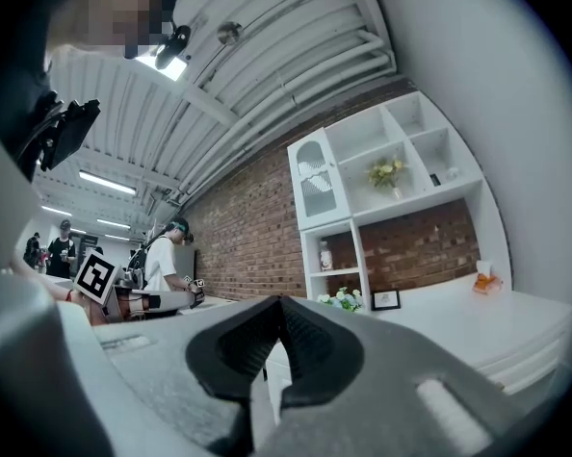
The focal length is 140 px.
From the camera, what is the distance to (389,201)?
0.774 m

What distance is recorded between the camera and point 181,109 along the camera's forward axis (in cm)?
124.4

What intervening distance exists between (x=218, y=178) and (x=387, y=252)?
8.064 ft

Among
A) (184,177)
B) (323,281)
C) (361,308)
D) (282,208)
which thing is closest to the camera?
(361,308)

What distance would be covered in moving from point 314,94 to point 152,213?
436.6 cm

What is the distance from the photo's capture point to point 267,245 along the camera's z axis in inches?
54.22

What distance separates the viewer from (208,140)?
1824 mm

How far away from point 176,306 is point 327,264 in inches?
31.50

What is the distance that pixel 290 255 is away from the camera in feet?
4.010

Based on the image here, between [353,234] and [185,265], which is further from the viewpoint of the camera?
[185,265]

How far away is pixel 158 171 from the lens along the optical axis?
2.169m

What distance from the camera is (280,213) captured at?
1357mm

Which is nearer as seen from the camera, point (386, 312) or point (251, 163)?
point (386, 312)

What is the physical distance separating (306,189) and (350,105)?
3.796 ft

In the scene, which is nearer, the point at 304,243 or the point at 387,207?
the point at 387,207

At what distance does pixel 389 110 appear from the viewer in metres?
0.657

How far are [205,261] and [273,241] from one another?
1.317 meters

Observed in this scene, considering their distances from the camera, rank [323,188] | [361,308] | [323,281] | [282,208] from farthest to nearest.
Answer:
[282,208] → [323,281] → [323,188] → [361,308]

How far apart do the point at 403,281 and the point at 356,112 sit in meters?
1.460

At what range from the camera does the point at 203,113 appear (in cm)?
139.3

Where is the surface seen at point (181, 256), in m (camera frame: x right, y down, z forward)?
(-1.615, 0.447, 1.951)

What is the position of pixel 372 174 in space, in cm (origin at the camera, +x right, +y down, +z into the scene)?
(50.6, -31.1, 75.6)

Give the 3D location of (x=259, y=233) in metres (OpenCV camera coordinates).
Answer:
(-0.269, 0.050, 1.465)
